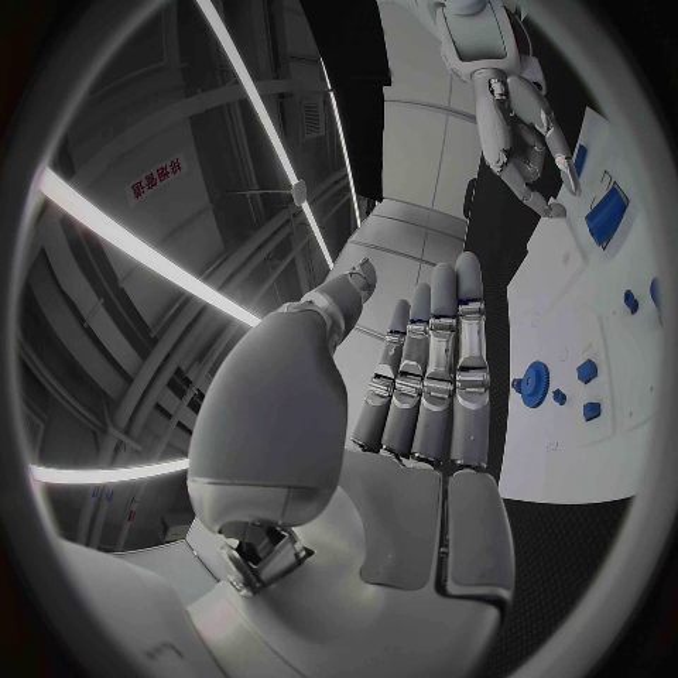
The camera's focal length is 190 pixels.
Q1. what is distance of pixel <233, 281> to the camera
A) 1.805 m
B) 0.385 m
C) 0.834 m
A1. A)

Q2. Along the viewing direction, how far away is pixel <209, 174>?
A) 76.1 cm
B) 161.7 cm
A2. B)

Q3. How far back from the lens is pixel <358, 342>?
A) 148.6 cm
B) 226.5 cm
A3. A)

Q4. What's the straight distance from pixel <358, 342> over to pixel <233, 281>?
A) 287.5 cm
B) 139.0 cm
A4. B)

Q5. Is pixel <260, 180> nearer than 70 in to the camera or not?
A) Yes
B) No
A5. B)

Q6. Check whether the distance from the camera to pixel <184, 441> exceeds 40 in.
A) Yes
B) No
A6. A)

